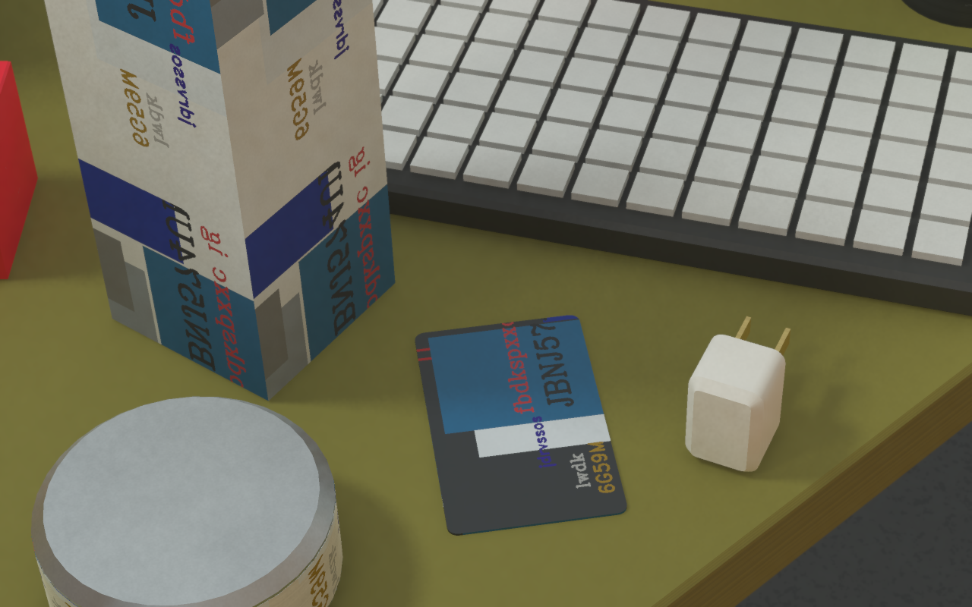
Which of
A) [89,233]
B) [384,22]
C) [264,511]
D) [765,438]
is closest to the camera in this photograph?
[264,511]

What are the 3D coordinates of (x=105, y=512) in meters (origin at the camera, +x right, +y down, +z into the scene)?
(-0.105, 0.058, 0.573)

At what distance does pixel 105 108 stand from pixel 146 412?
90 millimetres

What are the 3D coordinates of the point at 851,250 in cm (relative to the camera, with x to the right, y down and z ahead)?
(11.9, -1.7, 67.3)

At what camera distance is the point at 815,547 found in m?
1.773

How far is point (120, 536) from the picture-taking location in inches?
22.30

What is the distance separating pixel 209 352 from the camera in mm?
654

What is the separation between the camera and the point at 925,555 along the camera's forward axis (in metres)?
1.763

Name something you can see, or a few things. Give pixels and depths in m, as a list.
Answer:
- card [517,426]: 0.639 m
- charger [736,400]: 0.601 m

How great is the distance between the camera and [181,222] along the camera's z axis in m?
0.618

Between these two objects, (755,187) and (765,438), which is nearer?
(765,438)

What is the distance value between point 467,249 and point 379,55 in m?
0.095

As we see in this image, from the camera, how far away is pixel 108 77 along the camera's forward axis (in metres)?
0.595

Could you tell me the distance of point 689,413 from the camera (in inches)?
24.25

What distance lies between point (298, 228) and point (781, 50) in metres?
0.216

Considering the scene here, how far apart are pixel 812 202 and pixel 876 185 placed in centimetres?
2.4

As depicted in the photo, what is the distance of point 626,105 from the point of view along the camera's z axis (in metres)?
0.727

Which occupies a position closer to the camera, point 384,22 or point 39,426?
point 39,426
